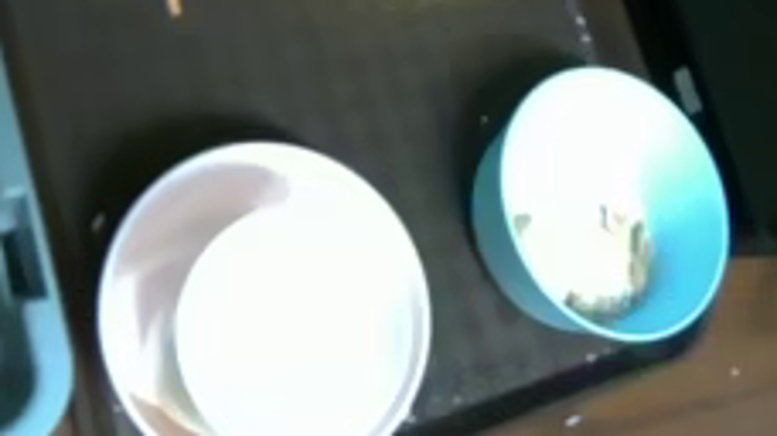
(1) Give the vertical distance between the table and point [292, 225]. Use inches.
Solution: 1.3 in.
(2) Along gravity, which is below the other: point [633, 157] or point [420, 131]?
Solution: Point [420, 131].
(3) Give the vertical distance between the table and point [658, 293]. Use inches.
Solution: 1.0 in.
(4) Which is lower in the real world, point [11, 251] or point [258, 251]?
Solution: Point [258, 251].
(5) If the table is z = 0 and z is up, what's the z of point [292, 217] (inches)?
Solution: 1.4 in.
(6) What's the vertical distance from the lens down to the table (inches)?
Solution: 16.1 in.
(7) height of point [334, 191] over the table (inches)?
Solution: 1.8 in.
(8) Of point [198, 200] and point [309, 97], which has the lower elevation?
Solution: Point [309, 97].
